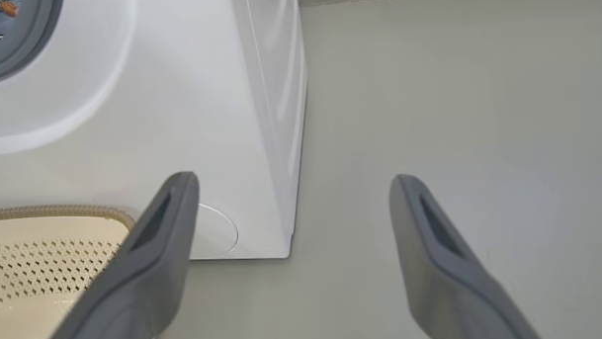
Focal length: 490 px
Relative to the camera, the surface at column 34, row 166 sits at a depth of 51.0 cm.
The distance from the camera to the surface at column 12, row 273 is 59.6 cm.
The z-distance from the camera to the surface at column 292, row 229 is 59.8 cm.
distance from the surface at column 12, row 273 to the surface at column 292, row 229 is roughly 34.8 cm
